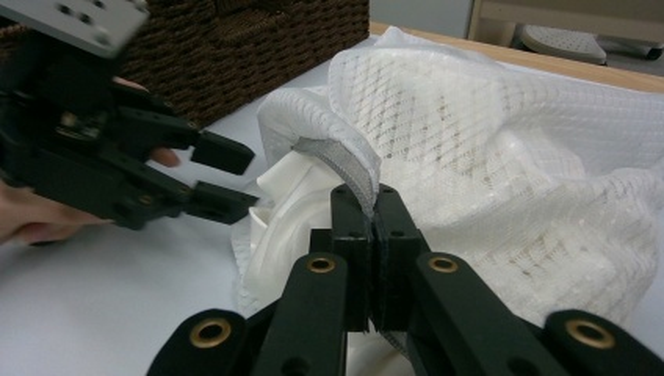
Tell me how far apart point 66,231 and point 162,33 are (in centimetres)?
16.2

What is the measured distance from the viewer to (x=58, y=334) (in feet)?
0.606

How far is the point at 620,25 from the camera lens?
107.4 cm

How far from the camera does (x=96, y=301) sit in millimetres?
199

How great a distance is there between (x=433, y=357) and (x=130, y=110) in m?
0.219

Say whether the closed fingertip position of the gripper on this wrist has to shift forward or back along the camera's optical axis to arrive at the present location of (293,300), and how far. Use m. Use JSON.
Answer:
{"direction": "back", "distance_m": 0.053}

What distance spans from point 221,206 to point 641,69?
1957mm

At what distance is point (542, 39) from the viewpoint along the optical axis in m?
1.545

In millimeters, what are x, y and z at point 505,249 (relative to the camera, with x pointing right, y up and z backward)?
(84, -30, -163)

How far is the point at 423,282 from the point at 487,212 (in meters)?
0.105

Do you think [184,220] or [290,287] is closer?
[290,287]

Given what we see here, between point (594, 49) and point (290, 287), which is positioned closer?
point (290, 287)

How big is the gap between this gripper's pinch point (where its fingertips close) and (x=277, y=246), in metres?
0.041

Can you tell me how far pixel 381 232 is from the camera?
0.082m

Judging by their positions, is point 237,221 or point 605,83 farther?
point 605,83

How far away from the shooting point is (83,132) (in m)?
0.168

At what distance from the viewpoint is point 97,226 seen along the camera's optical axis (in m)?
0.244

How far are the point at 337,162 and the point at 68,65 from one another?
0.452 ft

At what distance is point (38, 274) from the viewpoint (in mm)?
216

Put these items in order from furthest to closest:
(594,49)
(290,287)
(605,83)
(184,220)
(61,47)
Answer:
(594,49) → (605,83) → (184,220) → (61,47) → (290,287)

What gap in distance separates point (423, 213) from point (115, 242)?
0.675 feet

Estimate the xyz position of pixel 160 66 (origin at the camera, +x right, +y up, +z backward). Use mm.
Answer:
(-139, 98, -275)

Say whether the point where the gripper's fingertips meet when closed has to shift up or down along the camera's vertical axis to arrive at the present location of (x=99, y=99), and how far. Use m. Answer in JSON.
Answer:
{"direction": "up", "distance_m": 0.051}

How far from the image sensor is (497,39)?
157.7cm

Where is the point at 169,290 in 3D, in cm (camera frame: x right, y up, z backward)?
(-9.6, -6.1, -20.1)

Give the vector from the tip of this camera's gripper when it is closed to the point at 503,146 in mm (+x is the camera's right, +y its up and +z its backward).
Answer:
(79, 28, -62)

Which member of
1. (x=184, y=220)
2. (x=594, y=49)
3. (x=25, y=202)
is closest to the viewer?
(x=25, y=202)
